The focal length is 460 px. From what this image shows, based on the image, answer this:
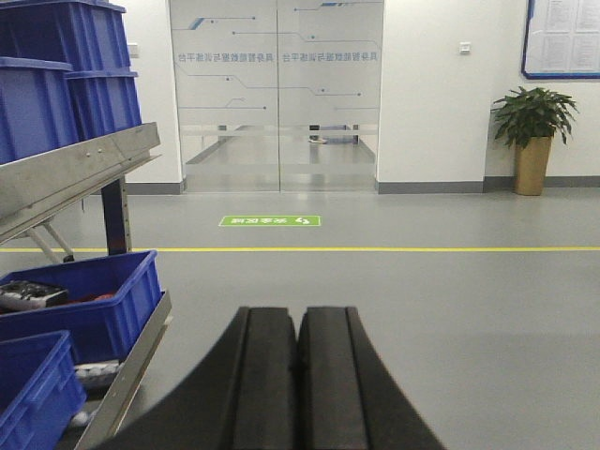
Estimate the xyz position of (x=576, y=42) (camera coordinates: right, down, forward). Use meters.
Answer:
(2.597, -1.475, 4.203)

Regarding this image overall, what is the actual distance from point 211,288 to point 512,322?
1432 mm

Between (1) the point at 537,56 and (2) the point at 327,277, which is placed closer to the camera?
(2) the point at 327,277

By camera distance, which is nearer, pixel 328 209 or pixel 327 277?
pixel 327 277

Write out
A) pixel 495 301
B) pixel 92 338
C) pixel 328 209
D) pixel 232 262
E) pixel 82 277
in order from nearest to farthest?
pixel 92 338, pixel 82 277, pixel 495 301, pixel 232 262, pixel 328 209

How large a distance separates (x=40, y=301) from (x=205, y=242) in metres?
1.816

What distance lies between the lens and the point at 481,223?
11.204 feet

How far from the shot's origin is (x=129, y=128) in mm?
1184

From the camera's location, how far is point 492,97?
4.305m

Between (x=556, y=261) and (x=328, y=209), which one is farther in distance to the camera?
(x=328, y=209)

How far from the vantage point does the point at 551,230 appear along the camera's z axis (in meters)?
3.244

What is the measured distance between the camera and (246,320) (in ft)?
0.368

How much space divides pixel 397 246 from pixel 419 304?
80.7 cm

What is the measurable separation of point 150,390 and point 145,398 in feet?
0.148

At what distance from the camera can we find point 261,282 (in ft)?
8.048

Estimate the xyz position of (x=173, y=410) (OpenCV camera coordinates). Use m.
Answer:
(-0.021, 0.036, 0.082)

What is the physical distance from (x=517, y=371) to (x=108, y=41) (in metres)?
1.725

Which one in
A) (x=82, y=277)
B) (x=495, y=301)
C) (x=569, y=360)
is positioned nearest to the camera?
(x=82, y=277)

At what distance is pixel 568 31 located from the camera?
4.180 m

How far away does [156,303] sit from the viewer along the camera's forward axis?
1419 millimetres

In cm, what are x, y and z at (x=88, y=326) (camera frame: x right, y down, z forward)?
(-49.4, 29.9, 113.5)

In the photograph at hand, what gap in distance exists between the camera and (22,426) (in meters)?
0.797

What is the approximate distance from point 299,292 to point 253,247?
73.9cm
